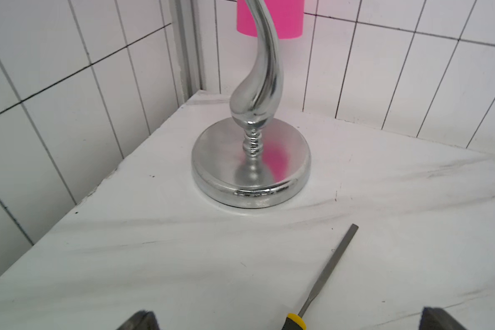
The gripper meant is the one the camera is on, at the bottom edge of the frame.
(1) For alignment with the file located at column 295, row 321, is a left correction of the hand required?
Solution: no
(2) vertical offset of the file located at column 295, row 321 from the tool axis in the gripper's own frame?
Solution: 0.135 m down.
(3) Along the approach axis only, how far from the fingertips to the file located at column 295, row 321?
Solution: Approx. 0.094 m.
